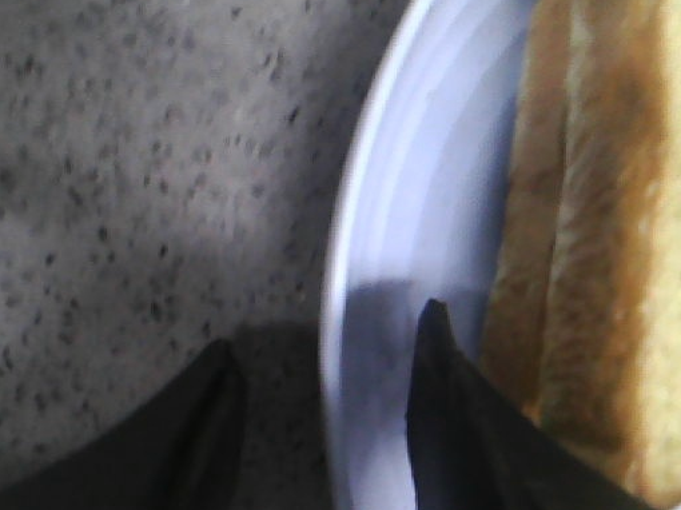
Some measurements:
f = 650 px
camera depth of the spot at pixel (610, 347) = 9.6 centimetres
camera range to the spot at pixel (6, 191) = 11.1 centimetres
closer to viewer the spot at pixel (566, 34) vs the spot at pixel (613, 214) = the spot at pixel (613, 214)
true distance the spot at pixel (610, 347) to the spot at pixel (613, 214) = 2.0 centimetres
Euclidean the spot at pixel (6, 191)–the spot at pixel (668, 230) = 10.6 centimetres
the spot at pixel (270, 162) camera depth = 13.1 centimetres
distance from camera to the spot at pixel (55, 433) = 11.6 centimetres
